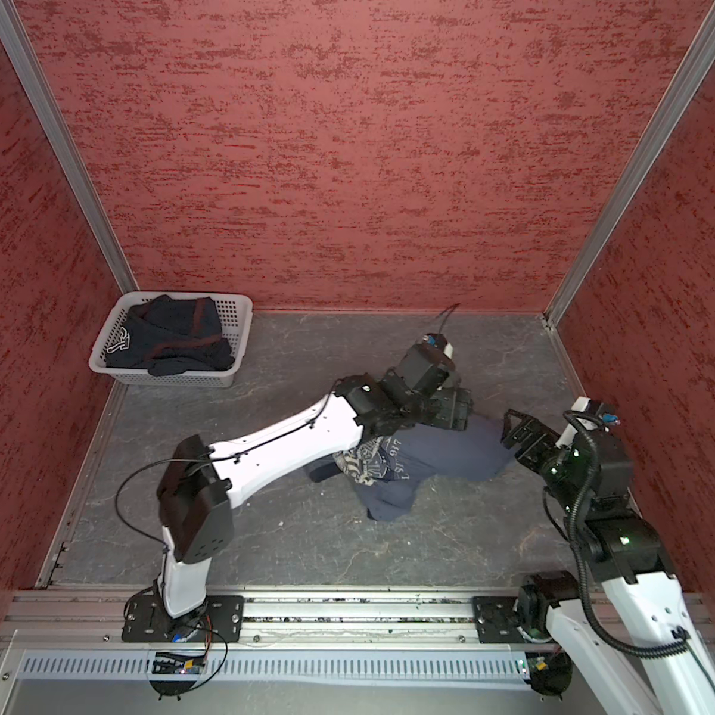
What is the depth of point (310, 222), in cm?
103.6
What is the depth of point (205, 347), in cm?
109.8
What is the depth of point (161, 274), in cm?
117.0
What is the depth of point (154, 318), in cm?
109.8
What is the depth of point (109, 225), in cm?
105.1
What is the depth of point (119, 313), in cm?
111.0
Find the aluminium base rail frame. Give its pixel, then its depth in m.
(421, 622), 0.768 m
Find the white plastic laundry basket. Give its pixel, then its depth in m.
(165, 338), 1.070 m
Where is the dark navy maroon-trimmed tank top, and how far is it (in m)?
(165, 336), 1.075 m
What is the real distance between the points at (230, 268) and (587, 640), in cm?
104.1
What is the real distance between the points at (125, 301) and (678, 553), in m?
1.350
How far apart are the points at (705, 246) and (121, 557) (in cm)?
122.2
